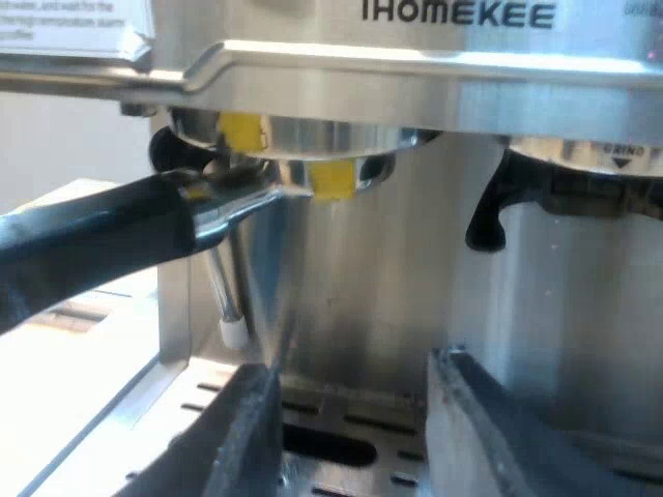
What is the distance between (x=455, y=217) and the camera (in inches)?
10.91

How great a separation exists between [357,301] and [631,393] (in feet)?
0.426

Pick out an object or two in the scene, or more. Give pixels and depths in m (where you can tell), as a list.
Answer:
- steam wand [223, 300]: 0.315 m
- espresso machine [456, 72]: 0.139 m
- black grinder outlet [497, 212]
- slotted drip tray [332, 445]: 0.292 m
- metal holder [254, 197]: 0.223 m

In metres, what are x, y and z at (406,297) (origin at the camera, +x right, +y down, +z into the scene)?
(0.031, 0.018, 0.299)

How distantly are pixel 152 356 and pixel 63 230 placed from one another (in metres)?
0.194

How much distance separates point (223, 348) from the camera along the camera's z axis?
340 millimetres

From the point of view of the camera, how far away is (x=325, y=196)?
0.210 m

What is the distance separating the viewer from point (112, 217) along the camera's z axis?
18.6 cm

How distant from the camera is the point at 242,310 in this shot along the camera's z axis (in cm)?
32.2

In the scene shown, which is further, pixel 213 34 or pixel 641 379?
pixel 641 379

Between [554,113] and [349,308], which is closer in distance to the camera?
[554,113]

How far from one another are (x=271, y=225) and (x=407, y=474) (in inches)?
5.10

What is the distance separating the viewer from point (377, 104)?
5.78 inches

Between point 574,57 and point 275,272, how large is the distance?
205mm

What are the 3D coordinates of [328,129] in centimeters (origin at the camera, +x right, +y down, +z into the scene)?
(-0.3, -3.6, 17.4)

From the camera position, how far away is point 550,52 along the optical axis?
13.2cm

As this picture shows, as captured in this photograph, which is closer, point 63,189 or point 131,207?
point 131,207

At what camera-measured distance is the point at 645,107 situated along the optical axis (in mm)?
132
